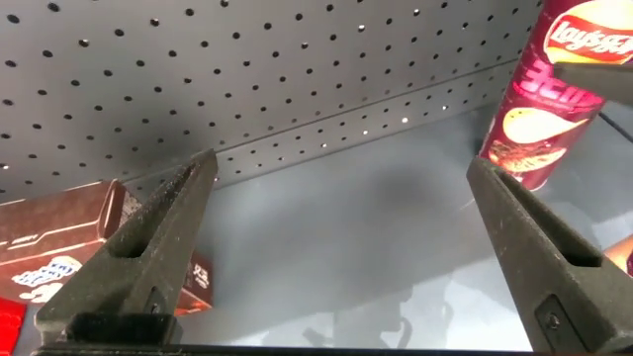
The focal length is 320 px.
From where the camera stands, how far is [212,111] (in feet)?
0.941

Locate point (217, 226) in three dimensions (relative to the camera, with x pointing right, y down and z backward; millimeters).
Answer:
(-105, 48, -340)

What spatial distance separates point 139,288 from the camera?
7.1 centimetres

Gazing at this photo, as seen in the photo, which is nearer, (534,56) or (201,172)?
(201,172)

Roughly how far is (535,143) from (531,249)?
21.9 centimetres

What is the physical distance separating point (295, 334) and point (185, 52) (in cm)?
24.0

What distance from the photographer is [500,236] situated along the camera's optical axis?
0.337 ft

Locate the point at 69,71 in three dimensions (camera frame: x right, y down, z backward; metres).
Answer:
(-0.174, -0.077, -0.224)

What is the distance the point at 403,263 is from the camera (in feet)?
0.967

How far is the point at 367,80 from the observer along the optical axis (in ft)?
1.016

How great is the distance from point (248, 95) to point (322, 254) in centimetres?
16.1

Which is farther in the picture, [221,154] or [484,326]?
[221,154]

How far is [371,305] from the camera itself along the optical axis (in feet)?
0.910

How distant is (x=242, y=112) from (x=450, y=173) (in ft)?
0.729

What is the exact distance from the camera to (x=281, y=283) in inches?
11.72

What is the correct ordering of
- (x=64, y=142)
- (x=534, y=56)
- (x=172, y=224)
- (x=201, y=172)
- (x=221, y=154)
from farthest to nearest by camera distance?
(x=221, y=154)
(x=64, y=142)
(x=534, y=56)
(x=201, y=172)
(x=172, y=224)

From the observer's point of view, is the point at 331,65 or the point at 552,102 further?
the point at 331,65

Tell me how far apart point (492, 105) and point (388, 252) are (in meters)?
0.233

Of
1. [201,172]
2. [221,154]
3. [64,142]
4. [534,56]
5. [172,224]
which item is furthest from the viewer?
[221,154]

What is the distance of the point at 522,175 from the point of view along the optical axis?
297mm

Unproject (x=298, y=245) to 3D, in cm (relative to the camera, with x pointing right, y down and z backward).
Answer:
(-1.8, 6.3, -31.7)

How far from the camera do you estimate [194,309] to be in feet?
0.928

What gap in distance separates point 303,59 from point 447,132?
0.199 m
